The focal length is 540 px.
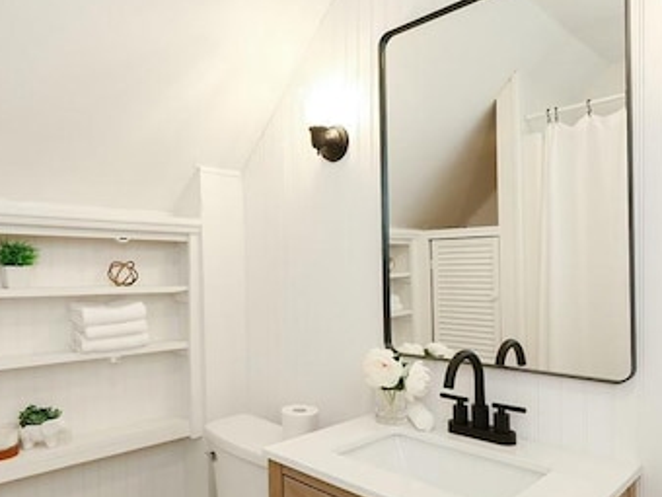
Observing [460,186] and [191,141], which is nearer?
[460,186]

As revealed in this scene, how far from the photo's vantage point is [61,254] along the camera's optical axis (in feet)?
6.20

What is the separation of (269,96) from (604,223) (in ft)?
4.04

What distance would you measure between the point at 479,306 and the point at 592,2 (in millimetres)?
764

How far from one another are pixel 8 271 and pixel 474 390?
4.91 feet

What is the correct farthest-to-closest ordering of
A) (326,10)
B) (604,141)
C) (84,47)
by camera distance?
(326,10)
(84,47)
(604,141)

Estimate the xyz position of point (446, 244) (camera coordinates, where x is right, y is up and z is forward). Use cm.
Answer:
(32, 1, 154)

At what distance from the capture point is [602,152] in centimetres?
130

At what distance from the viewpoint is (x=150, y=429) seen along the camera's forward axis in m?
1.97

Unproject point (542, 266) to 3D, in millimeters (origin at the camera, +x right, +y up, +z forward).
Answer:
(515, -46, 1380)

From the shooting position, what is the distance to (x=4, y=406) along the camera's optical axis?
1744 millimetres

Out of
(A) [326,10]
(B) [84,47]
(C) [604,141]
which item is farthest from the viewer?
(A) [326,10]

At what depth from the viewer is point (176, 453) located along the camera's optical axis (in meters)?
2.15

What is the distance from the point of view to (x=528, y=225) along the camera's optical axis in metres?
1.40

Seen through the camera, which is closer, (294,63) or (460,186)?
(460,186)

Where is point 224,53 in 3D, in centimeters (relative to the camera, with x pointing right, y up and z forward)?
(-37, 66, 181)

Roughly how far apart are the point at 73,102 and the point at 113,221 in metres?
0.43

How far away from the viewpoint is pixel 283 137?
2.04m

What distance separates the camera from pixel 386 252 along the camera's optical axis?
1670 mm

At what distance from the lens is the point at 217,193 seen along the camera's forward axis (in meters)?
2.15

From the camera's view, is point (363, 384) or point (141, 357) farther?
point (141, 357)

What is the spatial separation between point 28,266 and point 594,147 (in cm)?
170

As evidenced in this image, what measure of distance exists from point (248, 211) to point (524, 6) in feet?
4.02
